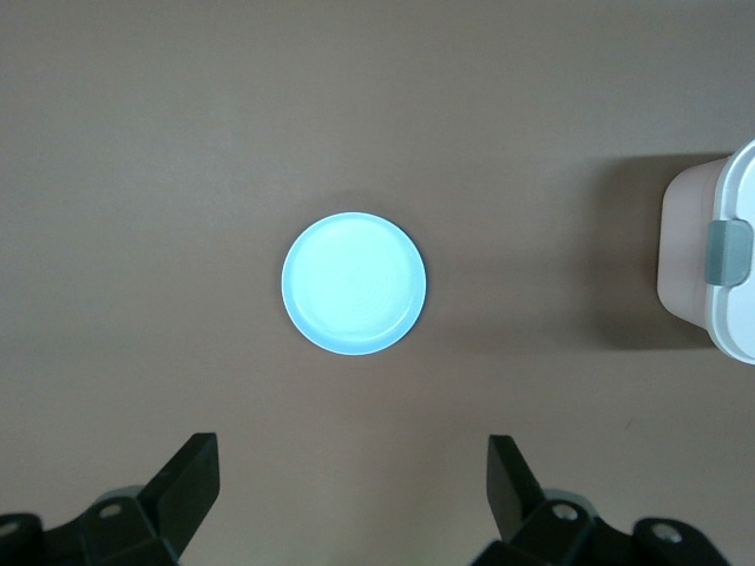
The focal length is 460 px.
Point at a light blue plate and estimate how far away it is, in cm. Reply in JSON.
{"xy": [355, 282], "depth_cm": 60.4}
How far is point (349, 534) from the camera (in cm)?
66.6
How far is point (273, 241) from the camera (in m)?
0.598
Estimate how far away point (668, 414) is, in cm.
63.8
